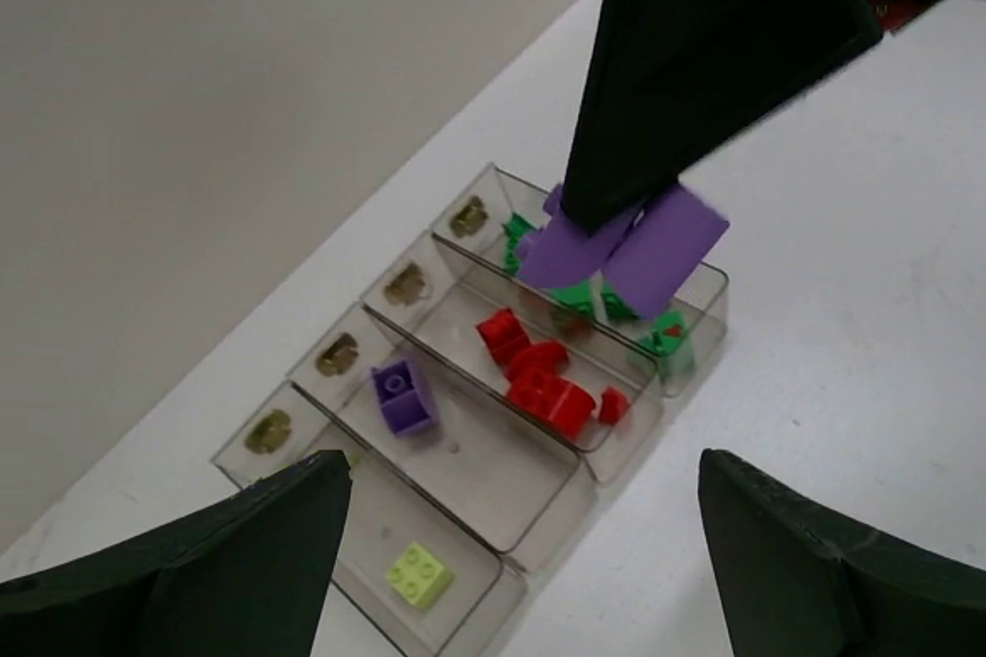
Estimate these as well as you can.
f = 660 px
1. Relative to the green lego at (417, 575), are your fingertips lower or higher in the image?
higher
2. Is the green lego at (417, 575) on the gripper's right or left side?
left
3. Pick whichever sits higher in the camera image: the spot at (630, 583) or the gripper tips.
the gripper tips
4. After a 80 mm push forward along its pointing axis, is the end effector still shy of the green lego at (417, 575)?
yep
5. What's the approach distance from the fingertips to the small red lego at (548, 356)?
24.5 cm
